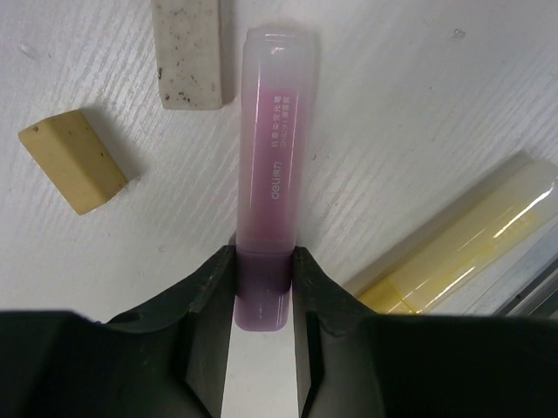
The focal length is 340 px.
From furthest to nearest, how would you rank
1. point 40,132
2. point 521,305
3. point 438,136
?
point 521,305 > point 438,136 > point 40,132

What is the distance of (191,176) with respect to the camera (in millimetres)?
133

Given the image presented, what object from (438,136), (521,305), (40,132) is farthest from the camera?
(521,305)

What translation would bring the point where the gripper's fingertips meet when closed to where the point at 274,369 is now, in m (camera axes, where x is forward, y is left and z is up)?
(0.030, -0.005, -0.065)

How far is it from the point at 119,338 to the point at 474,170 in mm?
141

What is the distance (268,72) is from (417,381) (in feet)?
0.324

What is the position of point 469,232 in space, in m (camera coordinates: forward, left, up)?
(0.142, -0.082, -0.007)

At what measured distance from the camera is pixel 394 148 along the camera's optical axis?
131mm

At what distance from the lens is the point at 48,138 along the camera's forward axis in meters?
0.105

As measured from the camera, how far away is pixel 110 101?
0.120 meters

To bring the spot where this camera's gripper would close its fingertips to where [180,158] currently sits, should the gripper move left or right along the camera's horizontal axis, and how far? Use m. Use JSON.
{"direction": "left", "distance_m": 0.031}

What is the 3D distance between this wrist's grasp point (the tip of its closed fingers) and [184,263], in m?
0.035

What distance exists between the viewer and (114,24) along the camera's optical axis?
4.34 inches

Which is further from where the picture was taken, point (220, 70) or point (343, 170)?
point (343, 170)

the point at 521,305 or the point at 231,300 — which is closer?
the point at 231,300

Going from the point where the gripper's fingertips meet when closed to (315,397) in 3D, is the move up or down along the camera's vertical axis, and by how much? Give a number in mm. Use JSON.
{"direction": "down", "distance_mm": 21}

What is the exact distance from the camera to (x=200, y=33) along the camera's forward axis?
0.105 metres

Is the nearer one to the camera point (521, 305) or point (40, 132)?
point (40, 132)

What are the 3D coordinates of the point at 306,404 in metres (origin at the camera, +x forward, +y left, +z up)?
(0.080, -0.007, -0.045)

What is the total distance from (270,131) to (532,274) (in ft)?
0.473

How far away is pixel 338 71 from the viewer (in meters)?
0.119

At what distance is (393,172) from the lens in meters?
0.136

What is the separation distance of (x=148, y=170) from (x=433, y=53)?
0.368 ft

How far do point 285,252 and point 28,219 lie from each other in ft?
0.348

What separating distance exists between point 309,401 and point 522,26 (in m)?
0.137

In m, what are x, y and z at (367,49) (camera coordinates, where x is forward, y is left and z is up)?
(0.116, -0.032, 0.057)

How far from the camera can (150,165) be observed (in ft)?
0.429
